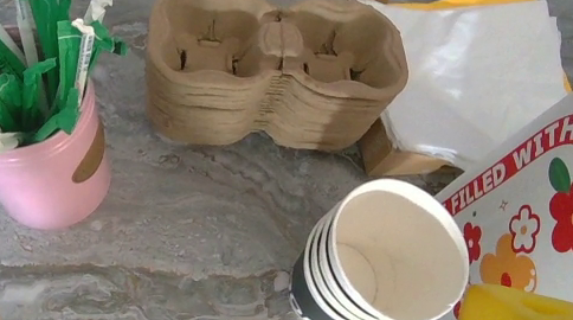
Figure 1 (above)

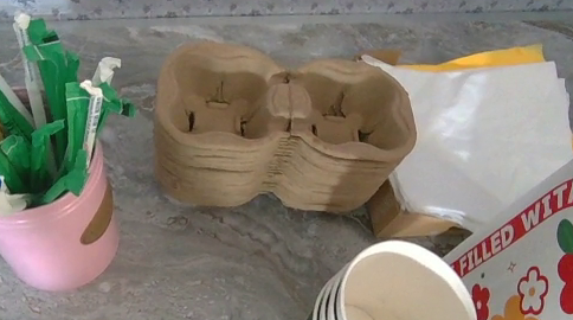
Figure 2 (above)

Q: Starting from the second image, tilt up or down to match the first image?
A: down
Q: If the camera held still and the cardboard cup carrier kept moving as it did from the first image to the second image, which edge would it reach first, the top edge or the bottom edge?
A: the bottom edge
